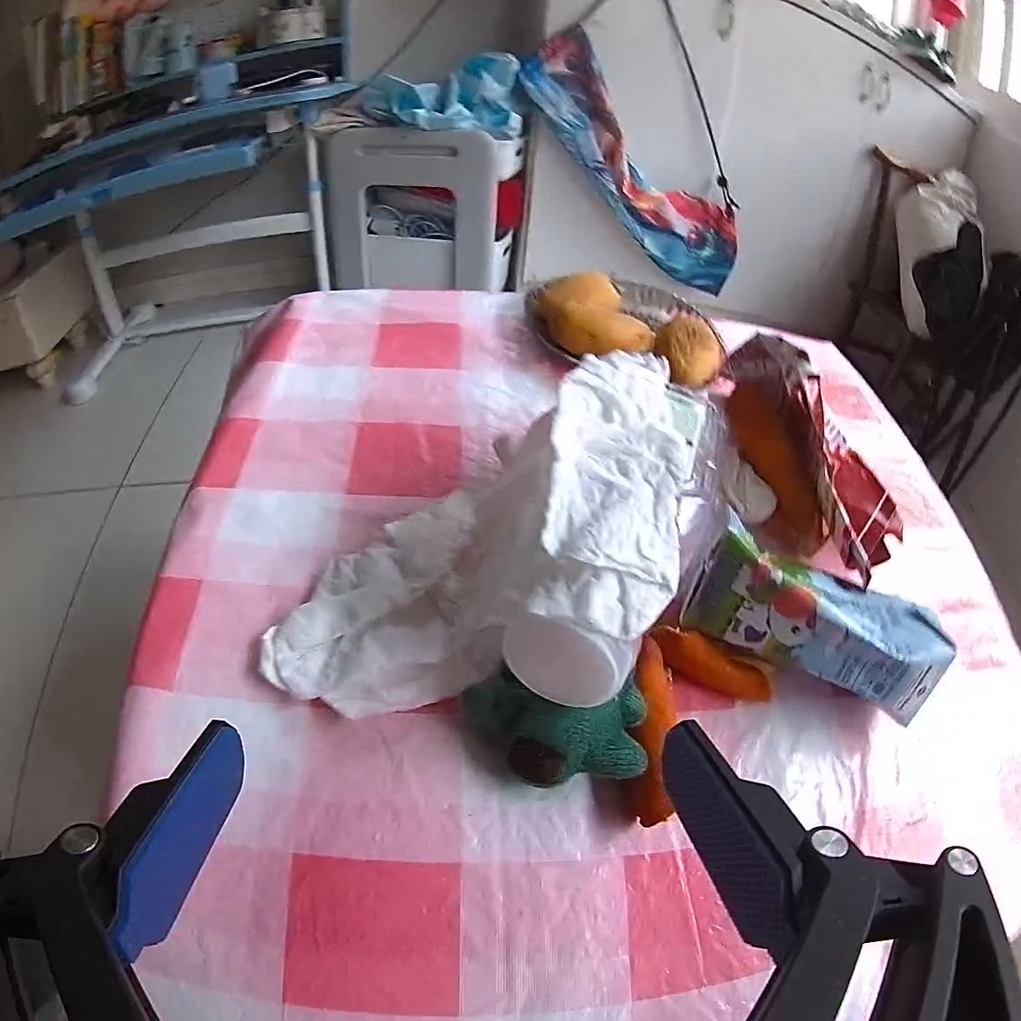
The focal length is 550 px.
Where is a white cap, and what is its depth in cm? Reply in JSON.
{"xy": [563, 662], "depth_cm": 15.4}
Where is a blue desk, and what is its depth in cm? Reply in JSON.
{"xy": [142, 167], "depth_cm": 58.7}
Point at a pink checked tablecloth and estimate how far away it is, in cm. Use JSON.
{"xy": [380, 922], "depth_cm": 14.9}
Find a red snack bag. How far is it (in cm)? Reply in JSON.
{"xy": [821, 453], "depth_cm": 20.7}
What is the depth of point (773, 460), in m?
0.231
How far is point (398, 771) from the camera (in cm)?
18.1
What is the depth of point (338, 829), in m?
0.167
